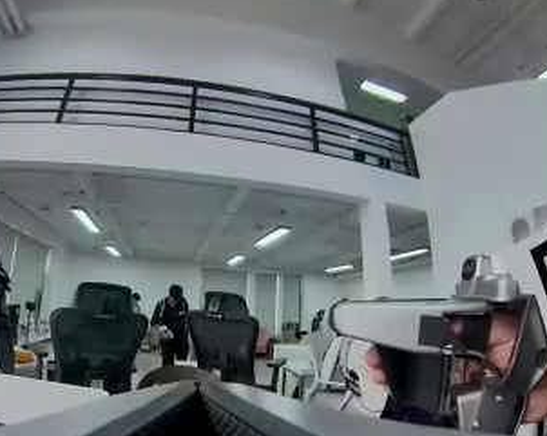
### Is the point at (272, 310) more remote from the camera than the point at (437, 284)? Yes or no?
Yes

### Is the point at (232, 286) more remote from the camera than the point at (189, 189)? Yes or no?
Yes

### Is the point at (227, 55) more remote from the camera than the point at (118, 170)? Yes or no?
Yes

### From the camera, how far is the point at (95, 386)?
102 centimeters

